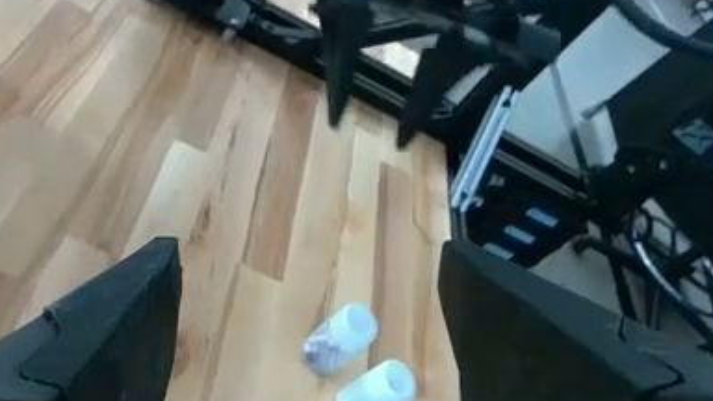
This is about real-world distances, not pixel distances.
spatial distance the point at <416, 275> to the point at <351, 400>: 183 mm
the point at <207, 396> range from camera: 420 mm
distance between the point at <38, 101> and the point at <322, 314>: 306 mm
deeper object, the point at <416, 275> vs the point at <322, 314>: The point at <416, 275>
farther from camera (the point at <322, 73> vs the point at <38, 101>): The point at <322, 73>
